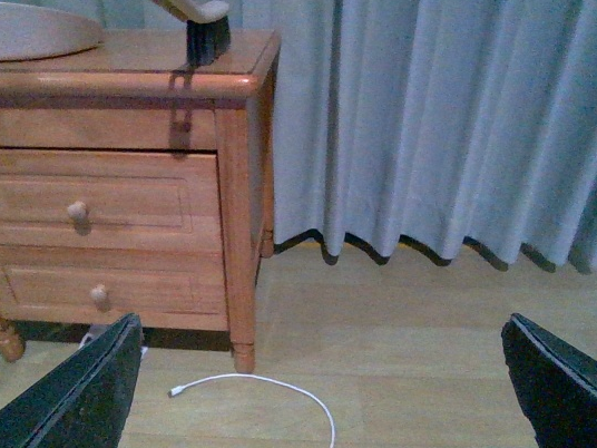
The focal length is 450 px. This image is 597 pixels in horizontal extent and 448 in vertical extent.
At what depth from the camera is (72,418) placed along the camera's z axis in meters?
0.072

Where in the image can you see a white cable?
(303, 391)

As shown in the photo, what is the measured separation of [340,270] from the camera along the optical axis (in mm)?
1019

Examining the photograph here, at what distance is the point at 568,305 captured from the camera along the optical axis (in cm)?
94.4

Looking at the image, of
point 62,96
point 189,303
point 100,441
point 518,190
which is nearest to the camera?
point 100,441

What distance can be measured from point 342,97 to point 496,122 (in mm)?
316

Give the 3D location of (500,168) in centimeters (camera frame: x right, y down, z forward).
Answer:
(44.5, -12.1, 99.1)

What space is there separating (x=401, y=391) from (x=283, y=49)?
2.120ft

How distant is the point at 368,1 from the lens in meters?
0.750

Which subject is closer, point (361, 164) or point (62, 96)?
point (62, 96)

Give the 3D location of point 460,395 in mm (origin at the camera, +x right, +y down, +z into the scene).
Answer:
(269, 284, 737)

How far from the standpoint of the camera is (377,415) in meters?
0.702

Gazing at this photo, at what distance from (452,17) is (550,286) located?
2.027ft

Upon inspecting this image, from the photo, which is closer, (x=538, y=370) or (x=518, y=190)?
(x=538, y=370)

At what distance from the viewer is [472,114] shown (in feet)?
2.834

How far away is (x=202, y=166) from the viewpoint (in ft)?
1.775

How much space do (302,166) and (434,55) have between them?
1.142 feet

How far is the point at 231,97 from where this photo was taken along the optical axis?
0.486m
